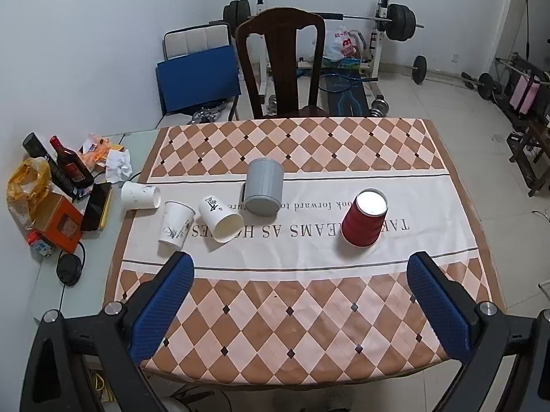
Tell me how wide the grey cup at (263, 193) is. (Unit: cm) 7.2 centimeters.
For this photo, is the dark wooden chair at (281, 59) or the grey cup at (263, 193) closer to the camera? The grey cup.
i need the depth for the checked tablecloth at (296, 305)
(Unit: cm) 39.5 centimeters.
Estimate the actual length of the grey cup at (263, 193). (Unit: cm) 11.4 centimeters.
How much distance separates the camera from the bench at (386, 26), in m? 1.599 meters.
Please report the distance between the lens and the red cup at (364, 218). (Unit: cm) 40.4 centimeters.
